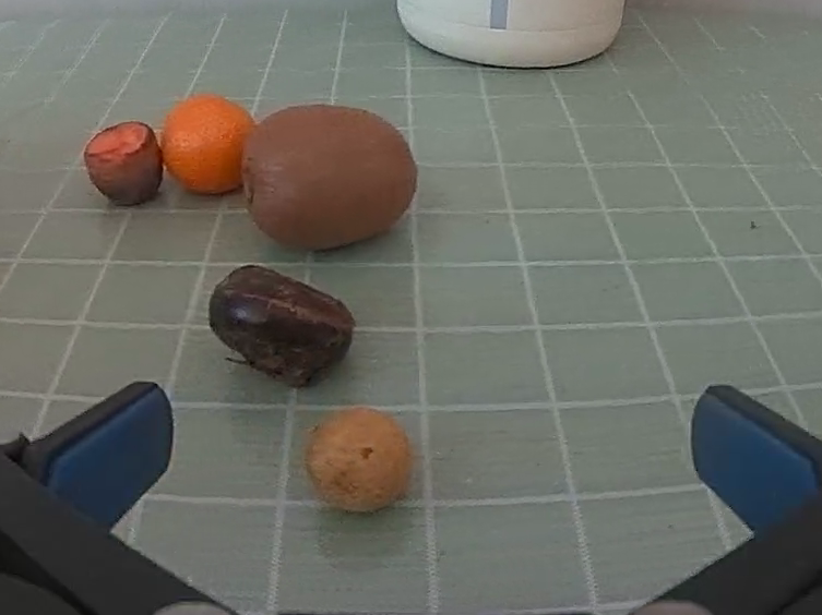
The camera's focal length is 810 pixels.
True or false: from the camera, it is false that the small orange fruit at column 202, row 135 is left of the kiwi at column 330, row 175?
False
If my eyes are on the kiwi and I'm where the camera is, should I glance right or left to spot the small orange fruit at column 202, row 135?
Left
